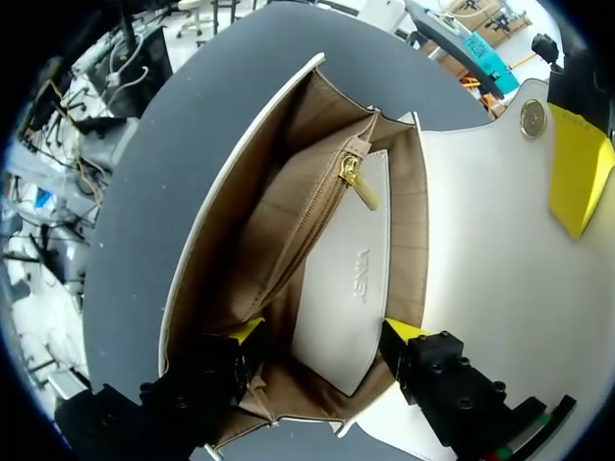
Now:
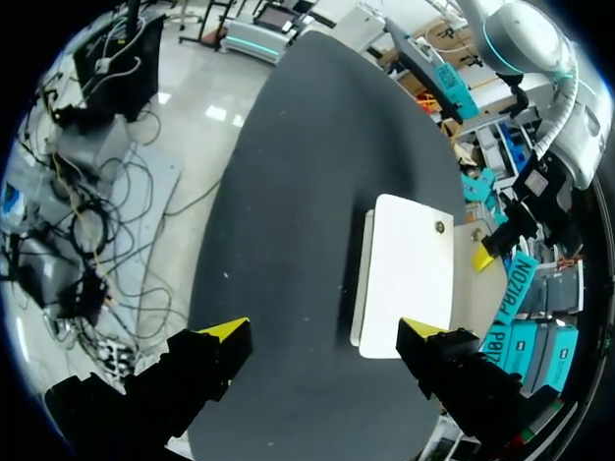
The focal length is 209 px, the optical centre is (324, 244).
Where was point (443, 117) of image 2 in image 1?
[482, 92]
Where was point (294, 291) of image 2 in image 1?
[153, 269]
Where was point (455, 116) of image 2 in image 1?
[494, 90]
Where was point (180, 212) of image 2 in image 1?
hidden
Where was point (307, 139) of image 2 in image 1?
[212, 94]
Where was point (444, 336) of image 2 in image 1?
on the gripper
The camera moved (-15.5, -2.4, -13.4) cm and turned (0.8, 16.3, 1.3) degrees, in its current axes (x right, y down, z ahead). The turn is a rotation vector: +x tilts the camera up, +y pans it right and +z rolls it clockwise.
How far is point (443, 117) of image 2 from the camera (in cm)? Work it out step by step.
Match in image 1: (482, 92)
Lens distortion: too large to triangulate
Estimated depth ≈ 112.1 cm
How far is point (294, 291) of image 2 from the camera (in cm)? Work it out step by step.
Match in image 1: (153, 269)
Lens distortion: too large to triangulate
Estimated depth ≈ 22.7 cm
